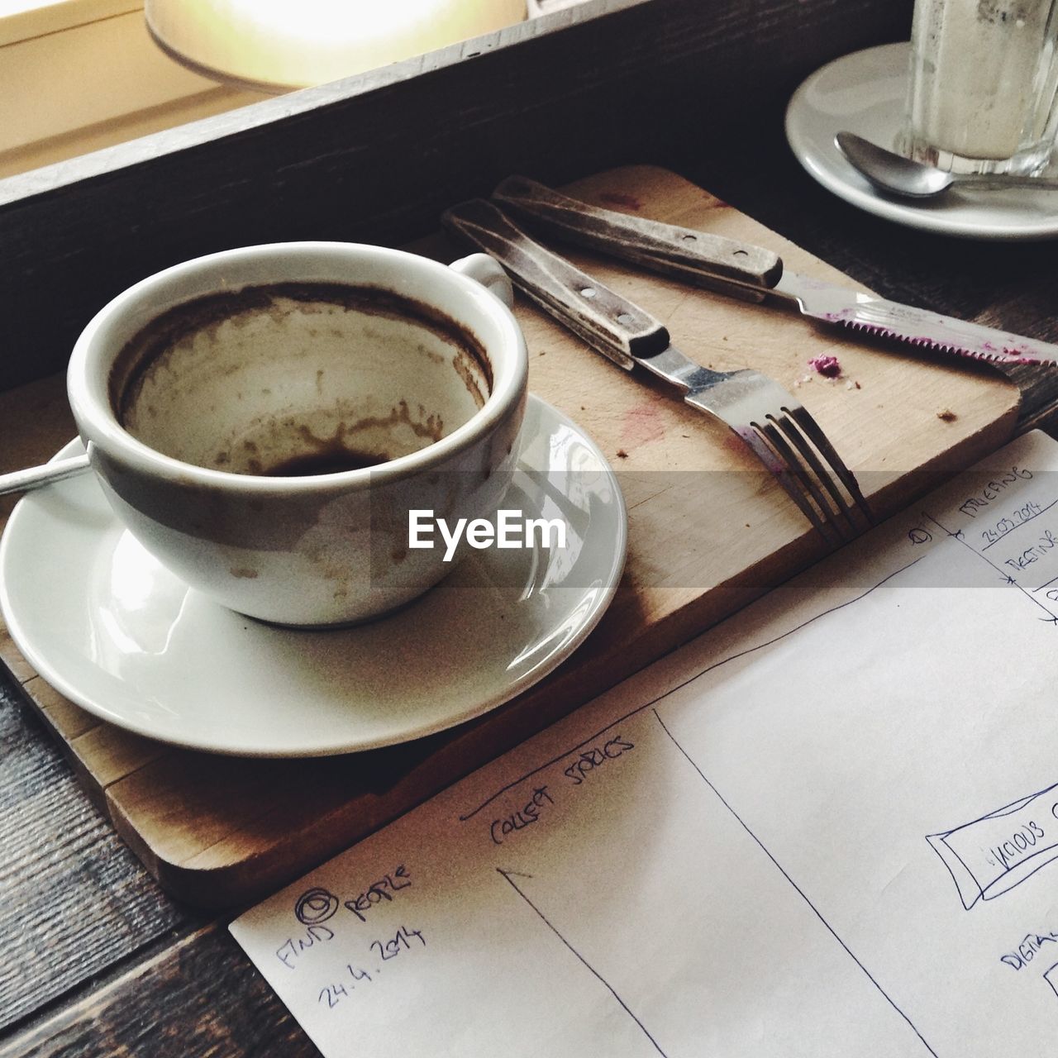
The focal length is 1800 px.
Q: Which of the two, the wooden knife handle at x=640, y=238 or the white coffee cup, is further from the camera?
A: wooden knife handle
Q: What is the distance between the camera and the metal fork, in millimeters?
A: 514
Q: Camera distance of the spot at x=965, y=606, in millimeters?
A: 470
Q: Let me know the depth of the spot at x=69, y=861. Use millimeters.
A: 415
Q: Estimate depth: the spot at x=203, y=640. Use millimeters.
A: 433
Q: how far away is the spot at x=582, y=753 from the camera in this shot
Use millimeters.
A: 435
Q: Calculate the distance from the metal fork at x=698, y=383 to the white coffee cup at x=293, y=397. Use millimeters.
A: 119
